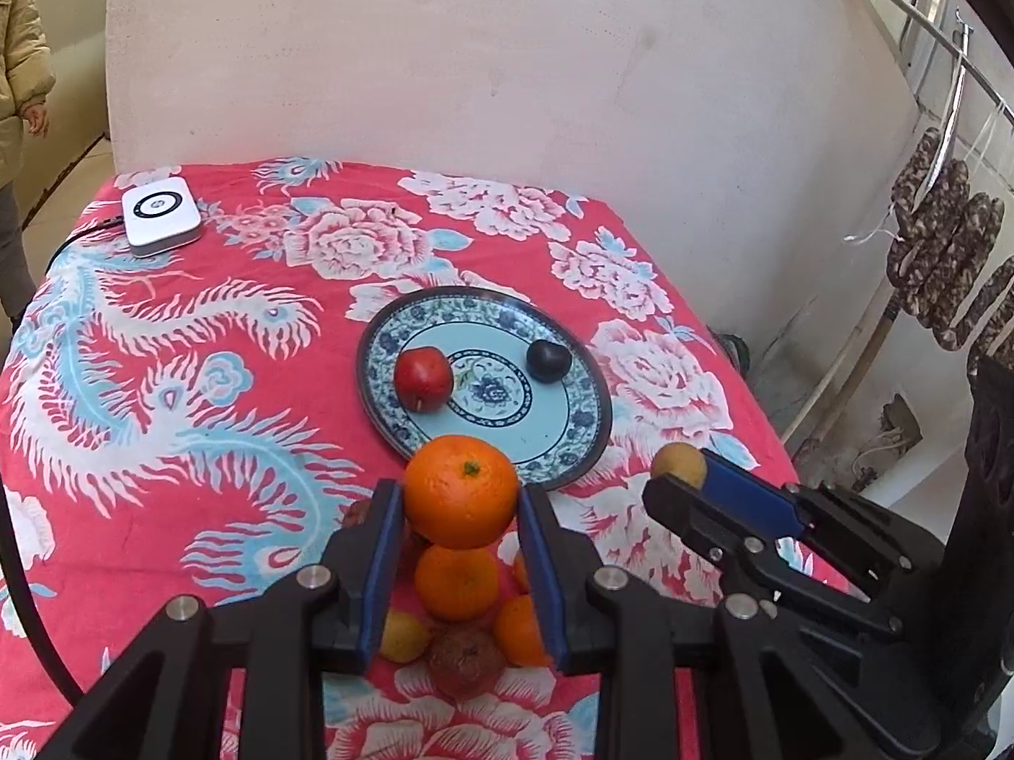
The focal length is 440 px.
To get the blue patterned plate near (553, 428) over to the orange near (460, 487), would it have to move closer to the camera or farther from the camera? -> closer
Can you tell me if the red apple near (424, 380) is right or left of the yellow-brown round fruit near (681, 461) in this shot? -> left
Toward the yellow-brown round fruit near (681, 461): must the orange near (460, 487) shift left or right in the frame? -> right
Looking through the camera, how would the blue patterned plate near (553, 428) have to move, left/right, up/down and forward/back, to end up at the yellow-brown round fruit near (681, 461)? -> right by 3 cm; down by 0 cm; back by 10 cm
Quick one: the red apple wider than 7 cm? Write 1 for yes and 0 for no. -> 0
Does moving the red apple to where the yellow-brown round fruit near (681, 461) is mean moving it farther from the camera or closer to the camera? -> closer
